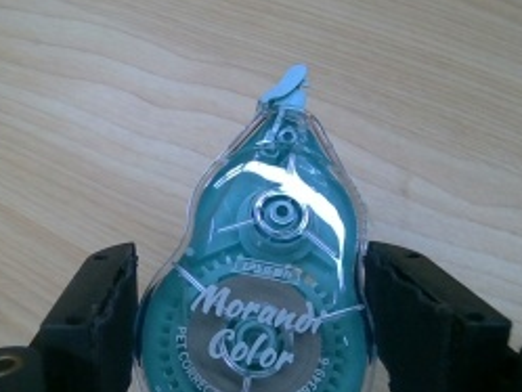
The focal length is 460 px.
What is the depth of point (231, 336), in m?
0.09
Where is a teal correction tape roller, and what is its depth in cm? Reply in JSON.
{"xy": [256, 351], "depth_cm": 8.4}
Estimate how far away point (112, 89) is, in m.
0.20
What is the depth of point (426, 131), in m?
0.19
